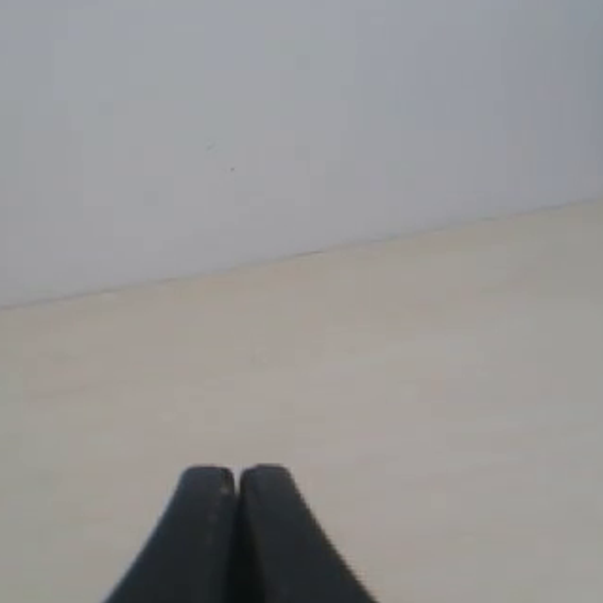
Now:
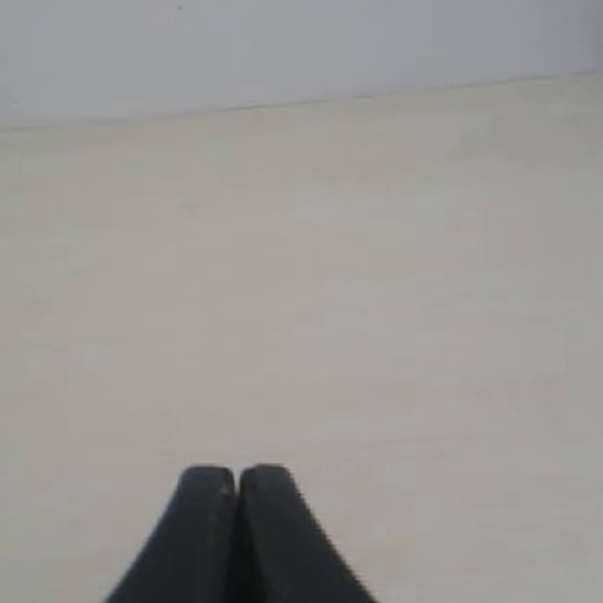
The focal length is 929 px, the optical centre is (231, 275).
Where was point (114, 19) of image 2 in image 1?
[173, 186]
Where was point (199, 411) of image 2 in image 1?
hidden
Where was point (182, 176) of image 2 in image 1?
[248, 329]
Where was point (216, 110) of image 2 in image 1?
[276, 260]
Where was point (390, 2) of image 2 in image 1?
[434, 145]
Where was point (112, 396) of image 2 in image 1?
hidden
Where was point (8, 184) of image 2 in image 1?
[83, 350]
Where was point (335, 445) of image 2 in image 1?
[423, 598]
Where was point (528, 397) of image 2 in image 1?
out of view
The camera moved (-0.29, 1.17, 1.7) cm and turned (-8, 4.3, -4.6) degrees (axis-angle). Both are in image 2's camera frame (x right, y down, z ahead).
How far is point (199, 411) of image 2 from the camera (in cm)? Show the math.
Same point in image 1: hidden, so can't triangulate
Depth by eye ≈ 40.3 cm
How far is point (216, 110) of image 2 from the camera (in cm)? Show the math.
Same point in image 1: (276, 260)
Lens distortion: small
Without the rotation = (276, 260) rotated by (8, -4.3, 4.6) degrees = (213, 130)
Parallax in y = 130 − 110 = 20 px
Pixels from centre = 130 − 275 = -145 px
Depth = (focal length × move down − pixels from centre × move ahead) / parallax = (929 × 1.17 − (-145) × 1.7) / 20 = (1086.93 − (-246.5)) / 20 = 1333.43 / 20 = 66.7 cm
